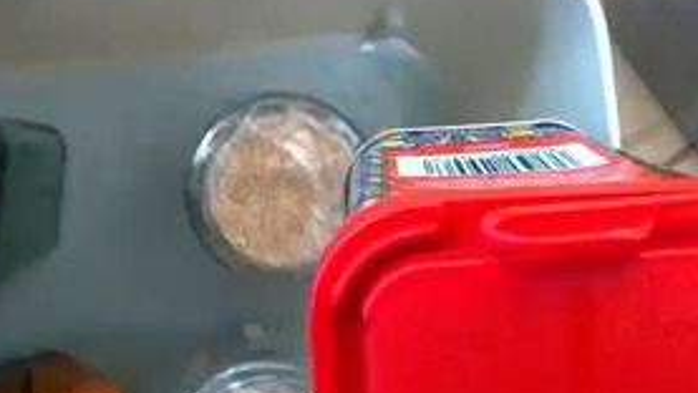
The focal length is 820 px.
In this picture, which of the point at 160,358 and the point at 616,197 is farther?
the point at 160,358

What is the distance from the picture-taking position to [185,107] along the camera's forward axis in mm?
214

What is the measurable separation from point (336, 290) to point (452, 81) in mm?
165

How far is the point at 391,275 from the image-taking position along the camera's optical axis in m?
0.066

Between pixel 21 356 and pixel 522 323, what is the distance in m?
0.169

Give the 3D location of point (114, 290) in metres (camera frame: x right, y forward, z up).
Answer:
(-0.057, 0.212, -0.024)

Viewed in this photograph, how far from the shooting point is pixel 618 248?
64 millimetres

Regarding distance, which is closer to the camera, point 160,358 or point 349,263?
point 349,263

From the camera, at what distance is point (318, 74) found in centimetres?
22.1

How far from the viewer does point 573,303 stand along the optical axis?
65mm

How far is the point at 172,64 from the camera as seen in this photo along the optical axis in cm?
21.3

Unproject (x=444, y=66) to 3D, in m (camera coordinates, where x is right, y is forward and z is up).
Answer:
(0.027, 0.224, 0.035)

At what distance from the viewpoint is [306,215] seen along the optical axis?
16.6cm

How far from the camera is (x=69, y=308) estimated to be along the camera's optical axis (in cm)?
21.1

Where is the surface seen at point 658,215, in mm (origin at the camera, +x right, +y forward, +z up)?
(26, 65, -1)

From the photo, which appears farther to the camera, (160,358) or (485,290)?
(160,358)

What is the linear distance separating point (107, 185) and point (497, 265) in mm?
162

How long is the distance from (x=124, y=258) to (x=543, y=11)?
0.118 meters

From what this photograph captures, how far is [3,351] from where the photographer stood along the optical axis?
0.208m

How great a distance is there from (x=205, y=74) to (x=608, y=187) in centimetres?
16.0

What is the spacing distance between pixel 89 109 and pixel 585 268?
6.65 inches
